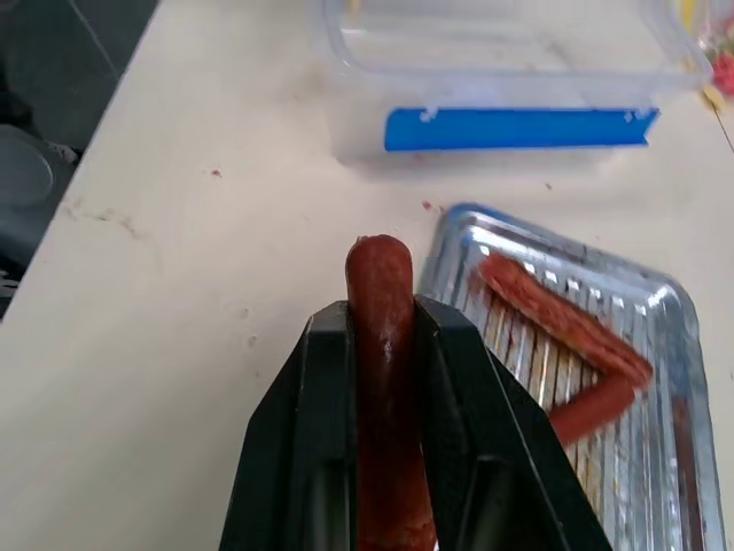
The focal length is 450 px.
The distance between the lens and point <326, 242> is 225 mm.
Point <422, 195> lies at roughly 248 mm from the camera.
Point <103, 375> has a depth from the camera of 181 mm.
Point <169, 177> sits 225 mm from the camera.
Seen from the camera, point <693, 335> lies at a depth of 225 mm.
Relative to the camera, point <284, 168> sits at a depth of 240 mm.
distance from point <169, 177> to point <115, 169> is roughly 25 mm
